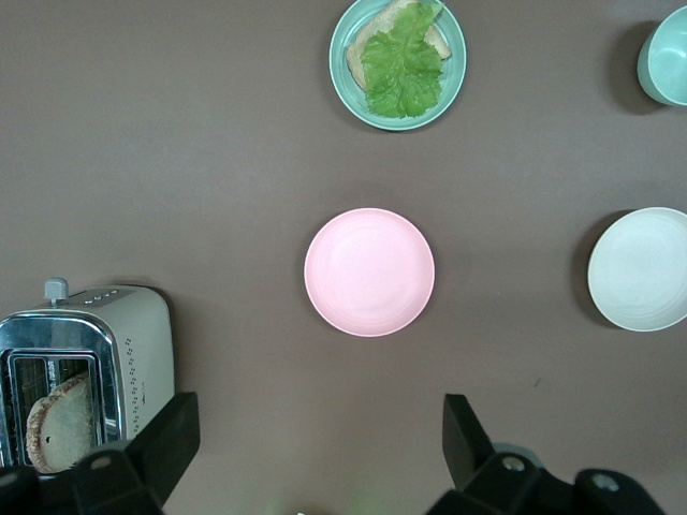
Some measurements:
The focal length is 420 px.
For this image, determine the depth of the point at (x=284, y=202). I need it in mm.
646

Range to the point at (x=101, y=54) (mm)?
610

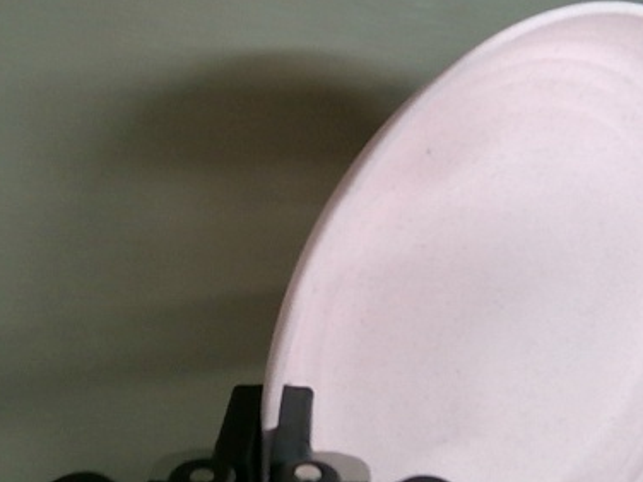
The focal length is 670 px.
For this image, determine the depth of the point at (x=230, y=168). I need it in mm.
233

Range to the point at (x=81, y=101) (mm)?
208

